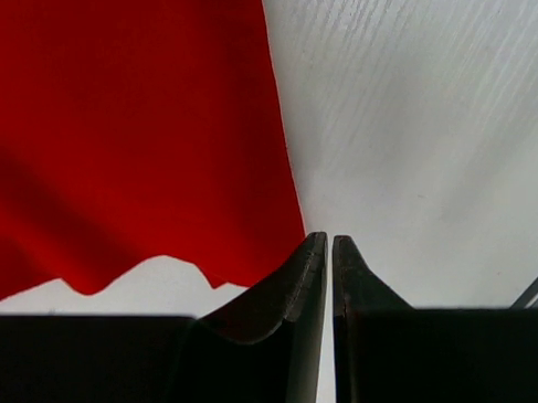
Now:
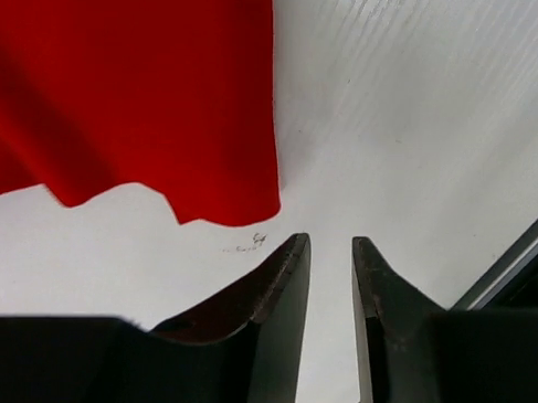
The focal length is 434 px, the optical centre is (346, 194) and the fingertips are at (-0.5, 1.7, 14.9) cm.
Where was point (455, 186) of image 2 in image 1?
[477, 229]
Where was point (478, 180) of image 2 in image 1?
[500, 222]
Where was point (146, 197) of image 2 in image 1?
[177, 268]
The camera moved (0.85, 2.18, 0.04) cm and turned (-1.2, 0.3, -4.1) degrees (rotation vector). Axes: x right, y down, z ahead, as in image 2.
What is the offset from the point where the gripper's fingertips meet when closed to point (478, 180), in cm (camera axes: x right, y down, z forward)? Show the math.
Match in image 1: (500, 222)
Lens distortion: small
Without the rotation = (500, 222) rotated by (1.2, -0.3, 4.1) degrees = (495, 224)
Parallax in y = 224 − 180 = 44 px
Pixels from centre = 224 − 194 = 30 px
Depth = (focal length × move down − pixels from centre × move ahead) ÷ parallax = (434 × 2.18 − 30 × 0.04) ÷ 44 = (946.12 − 1.2) ÷ 44 = 944.92 ÷ 44 = 21.5 cm
Right of the camera = (x − centre x) × depth ÷ focal length = (478 − 346) × 21.5 ÷ 434 = 6.5 cm
Down from the camera = (y − centre y) × depth ÷ focal length = (180 − 194) × 21.5 ÷ 434 = -0.7 cm
Offset = (right, down, depth) − fingertips = (6.5, -0.7, 21.5) − (-0.5, 1.7, 14.9) = (7.0, -2.4, 6.6) cm
If I closed now, would that point be between the fingertips? no
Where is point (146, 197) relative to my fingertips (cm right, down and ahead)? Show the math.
Match in image 1: (177, 268)
Lens distortion: small
Without the rotation = (177, 268) rotated by (1.2, -0.3, 4.1) degrees = (170, 247)
Parallax in y = 247 − 197 = 50 px
Pixels from centre = 247 − 194 = 53 px
Depth = (focal length × move down − pixels from centre × move ahead) ÷ parallax = (434 × 2.18 − 53 × 0.04) ÷ 50 = (946.12 − 2.12) ÷ 50 = 944 ÷ 50 = 18.9 cm
Right of the camera = (x − centre x) × depth ÷ focal length = (146 − 346) × 18.9 ÷ 434 = -8.7 cm
Down from the camera = (y − centre y) × depth ÷ focal length = (197 − 194) × 18.9 ÷ 434 = 0.1 cm
Offset = (right, down, depth) − fingertips = (-8.7, 0.1, 18.9) − (-0.5, 1.7, 14.9) = (-8.2, -1.6, 4.0) cm
If I closed now, would that point be between the fingertips? no
